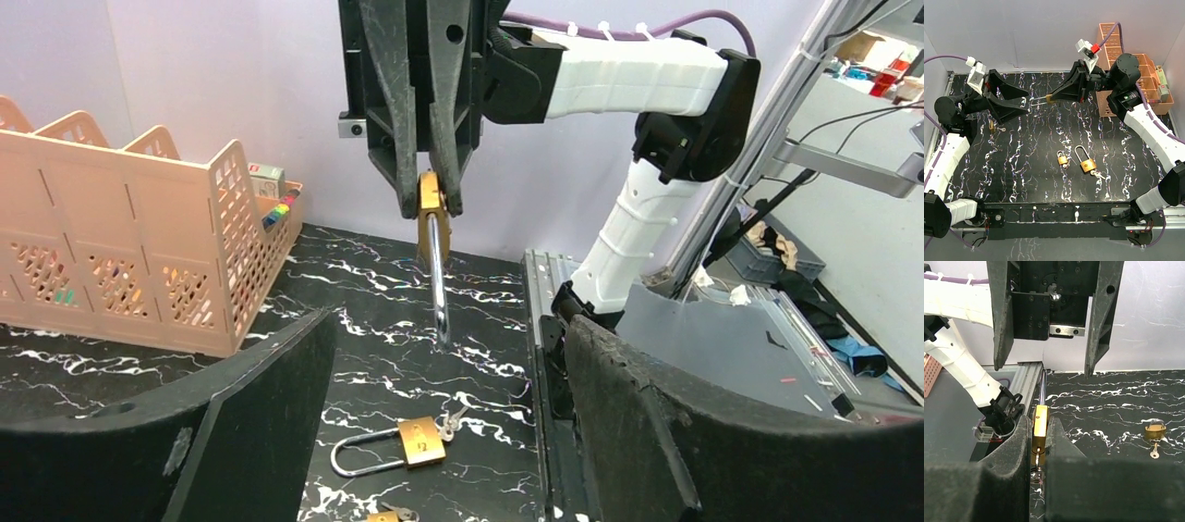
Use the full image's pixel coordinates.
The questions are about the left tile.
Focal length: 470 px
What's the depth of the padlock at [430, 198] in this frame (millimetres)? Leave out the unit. 188
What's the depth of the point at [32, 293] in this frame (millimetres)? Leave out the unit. 549
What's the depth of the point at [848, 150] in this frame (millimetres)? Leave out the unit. 807
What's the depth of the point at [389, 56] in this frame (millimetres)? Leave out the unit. 203
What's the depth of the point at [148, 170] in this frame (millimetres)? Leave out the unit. 445
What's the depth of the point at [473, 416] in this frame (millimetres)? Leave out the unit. 611
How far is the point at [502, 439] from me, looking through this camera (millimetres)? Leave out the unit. 592
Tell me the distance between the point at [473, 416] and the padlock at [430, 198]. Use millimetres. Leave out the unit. 479
